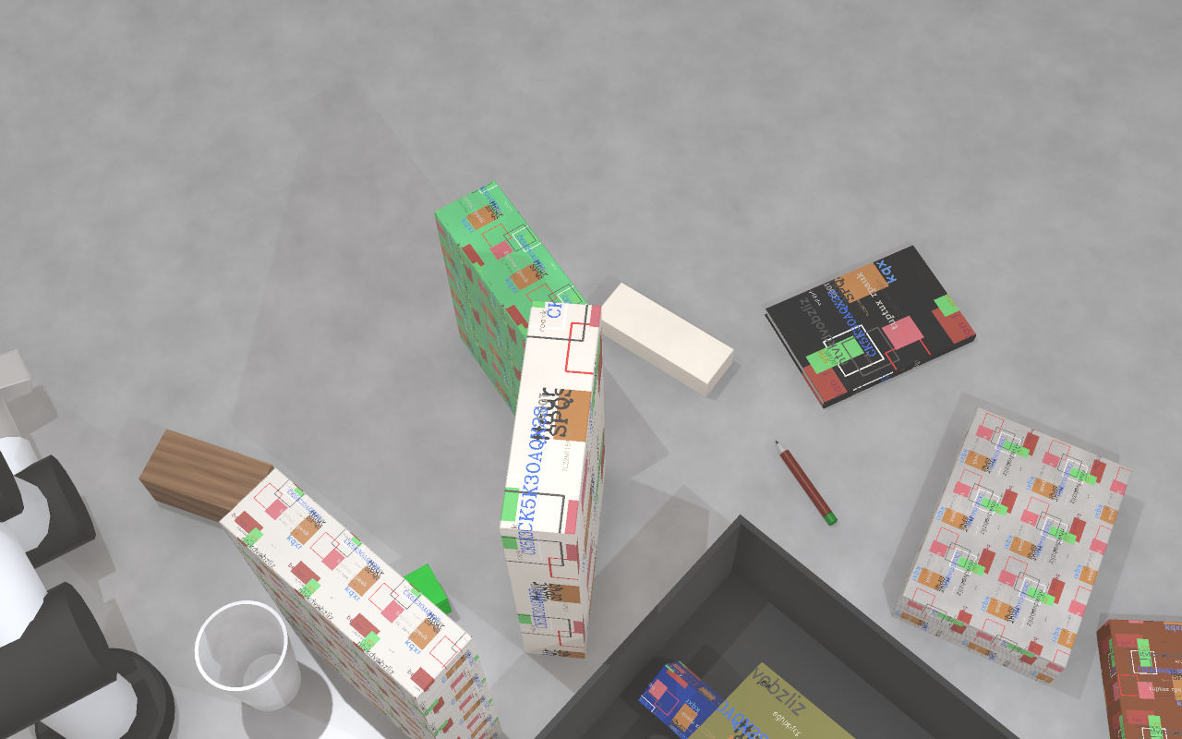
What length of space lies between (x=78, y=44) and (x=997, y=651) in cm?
119.2

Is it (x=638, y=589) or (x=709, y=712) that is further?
(x=638, y=589)

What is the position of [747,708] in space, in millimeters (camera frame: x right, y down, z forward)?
(123, 267, 1081)

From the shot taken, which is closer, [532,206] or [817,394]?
[817,394]

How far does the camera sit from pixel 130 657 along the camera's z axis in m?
1.201

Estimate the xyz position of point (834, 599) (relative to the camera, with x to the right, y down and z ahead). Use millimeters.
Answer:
(200, 188, 1127)

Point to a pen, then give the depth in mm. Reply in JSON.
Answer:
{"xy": [807, 485], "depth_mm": 1293}

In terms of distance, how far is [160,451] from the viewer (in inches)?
50.27

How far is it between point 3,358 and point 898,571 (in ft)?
2.827

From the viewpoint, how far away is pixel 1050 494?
4.039 ft

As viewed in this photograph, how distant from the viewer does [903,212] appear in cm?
144.8

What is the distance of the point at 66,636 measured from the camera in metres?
1.015

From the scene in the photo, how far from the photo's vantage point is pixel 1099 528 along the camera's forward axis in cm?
121.5

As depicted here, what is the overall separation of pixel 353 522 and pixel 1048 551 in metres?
0.632

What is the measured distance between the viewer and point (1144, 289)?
1398mm

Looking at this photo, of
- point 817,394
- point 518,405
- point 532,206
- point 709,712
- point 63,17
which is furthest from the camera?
point 63,17

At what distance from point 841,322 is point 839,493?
18.0cm

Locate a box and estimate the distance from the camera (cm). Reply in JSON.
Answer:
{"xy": [1014, 546], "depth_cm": 120.9}

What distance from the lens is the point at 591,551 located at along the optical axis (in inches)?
46.75
